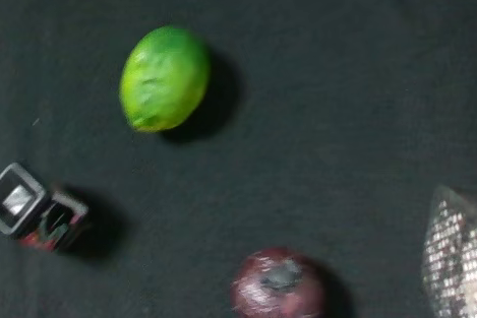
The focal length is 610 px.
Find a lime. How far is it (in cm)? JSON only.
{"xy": [165, 77], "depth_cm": 45.2}
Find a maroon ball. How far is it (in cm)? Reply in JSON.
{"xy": [278, 285], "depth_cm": 38.5}
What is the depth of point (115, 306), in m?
0.452
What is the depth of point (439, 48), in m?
0.471
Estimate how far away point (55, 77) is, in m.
0.540
